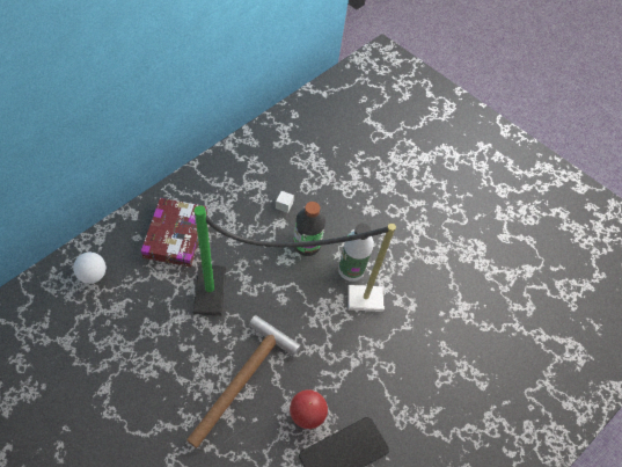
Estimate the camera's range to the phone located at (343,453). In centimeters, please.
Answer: About 114 centimeters
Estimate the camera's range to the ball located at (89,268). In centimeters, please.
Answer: About 123 centimeters
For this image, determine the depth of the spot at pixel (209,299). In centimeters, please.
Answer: About 127 centimeters
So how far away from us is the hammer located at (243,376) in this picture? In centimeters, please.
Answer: About 118 centimeters
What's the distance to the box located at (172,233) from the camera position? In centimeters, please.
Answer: About 132 centimeters
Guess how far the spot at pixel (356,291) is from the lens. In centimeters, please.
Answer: About 131 centimeters
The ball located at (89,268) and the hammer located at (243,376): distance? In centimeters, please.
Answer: About 39 centimeters
